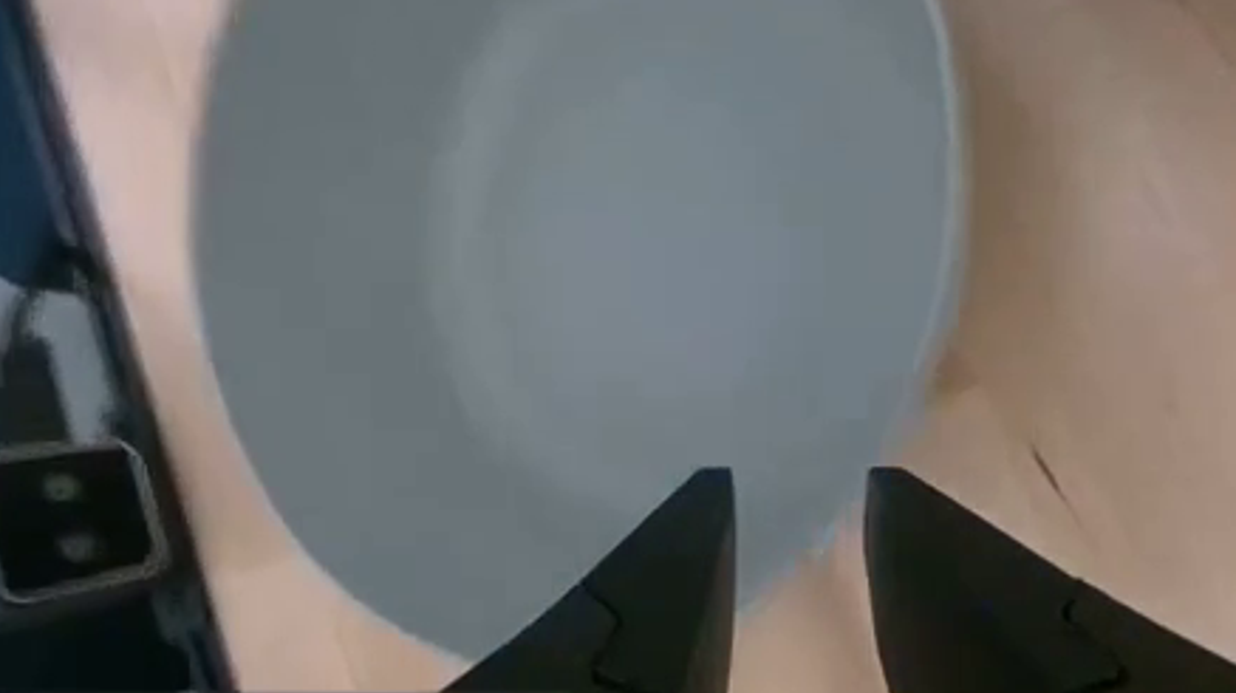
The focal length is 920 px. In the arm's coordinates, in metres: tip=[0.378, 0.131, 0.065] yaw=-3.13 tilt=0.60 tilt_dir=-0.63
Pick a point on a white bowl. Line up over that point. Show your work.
White bowl: pixel (578, 222)
Going straight down, the gripper lands at: (962, 443)
Offset right in the picture ≈ -0.087 m
Offset up in the picture ≈ 0.045 m
Picture right, in the arm's axes = (cos(yaw), sin(yaw)) = (cos(-3.13), sin(-3.13)) = (-1.000, -0.012)
Picture up, in the arm's axes = (-sin(yaw), cos(yaw)) = (0.012, -1.000)
Move = offset right × picture right + offset up × picture up = -0.087 × (-1.000, -0.012) + 0.045 × (0.012, -1.000) = (0.088, -0.044) m
Goal = tip + move = (0.378, 0.131) + (0.088, -0.044) = (0.466, 0.087) m
Distance to move = √(0.088² + (-0.044)²) = 0.098 m
Lined up before moving (within 0.02 m)? 0.098 ≥ 0.02, so no
